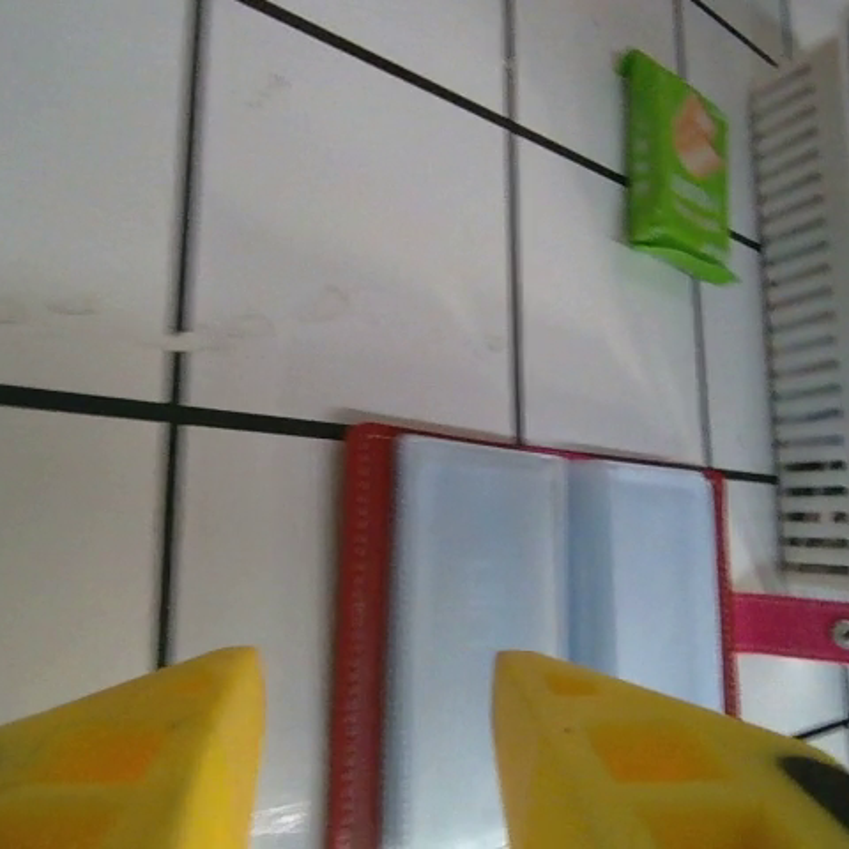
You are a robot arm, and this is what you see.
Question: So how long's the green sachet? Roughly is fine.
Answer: 7 cm

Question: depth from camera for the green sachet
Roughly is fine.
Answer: 24 cm

